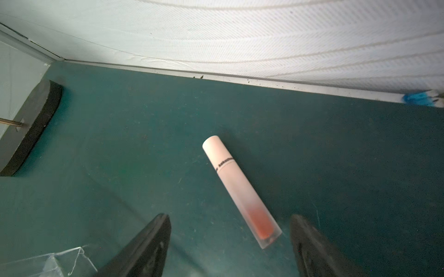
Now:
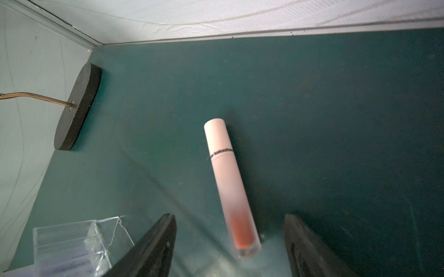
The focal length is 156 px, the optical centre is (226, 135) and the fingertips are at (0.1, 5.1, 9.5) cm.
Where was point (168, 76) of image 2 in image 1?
[142, 104]
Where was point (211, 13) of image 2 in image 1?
[184, 55]
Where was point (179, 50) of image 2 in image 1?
[153, 80]
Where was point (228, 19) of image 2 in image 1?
[199, 62]
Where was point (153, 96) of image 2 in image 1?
[125, 122]
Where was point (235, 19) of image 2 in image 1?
[204, 63]
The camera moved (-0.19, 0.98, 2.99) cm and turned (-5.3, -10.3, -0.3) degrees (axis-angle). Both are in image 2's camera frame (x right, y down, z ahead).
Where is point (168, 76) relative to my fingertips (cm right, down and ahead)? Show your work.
Match in image 1: (142, 104)
Lens distortion: small, but non-square pixels can throw off triangulation
Depth by eye ≈ 21.9 cm
Right of the camera ≈ -8.2 cm
Down from the camera ≈ -7.6 cm
Offset = (right, down, depth) − fingertips = (-8.2, -7.6, 21.9) − (0.1, 5.1, 9.5) = (-8.3, -12.7, 12.4) cm
Is that point where the fingertips would close? no
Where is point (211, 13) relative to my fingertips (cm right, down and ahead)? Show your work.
Match in image 1: (184, 55)
Lens distortion: small
Corrected for the turn = (184, 55) rotated by (5.3, 10.3, 0.3) degrees = (212, 39)
Shift in y = 39 − 13 = 26 px
Pixels from centre = 39 − 135 = -96 px
Depth = (focal length × move down − pixels from centre × move ahead) / shift = (156 × 0.98 − (-96) × 2.99) / 26 = (152.88 − (-287.04)) / 26 = 439.92 / 26 = 16.9 cm
Right of the camera ≈ -1.7 cm
Down from the camera ≈ -12.3 cm
Offset = (right, down, depth) − fingertips = (-1.7, -12.3, 16.9) − (0.1, 5.1, 9.5) = (-1.8, -17.4, 7.4) cm
Is that point where the fingertips would close? no
